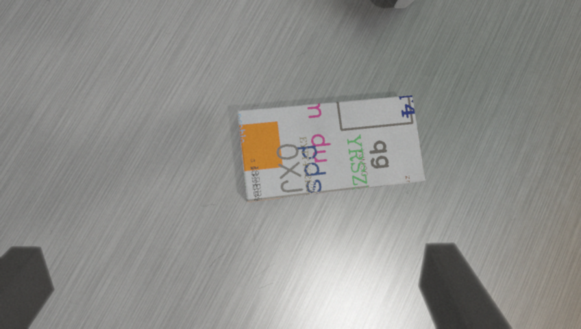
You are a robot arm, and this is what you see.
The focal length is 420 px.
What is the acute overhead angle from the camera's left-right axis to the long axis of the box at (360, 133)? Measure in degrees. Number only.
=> 7
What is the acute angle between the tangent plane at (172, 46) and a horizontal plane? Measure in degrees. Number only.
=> 0
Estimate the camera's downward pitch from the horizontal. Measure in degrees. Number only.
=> 81
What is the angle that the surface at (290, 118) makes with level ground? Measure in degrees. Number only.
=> 0
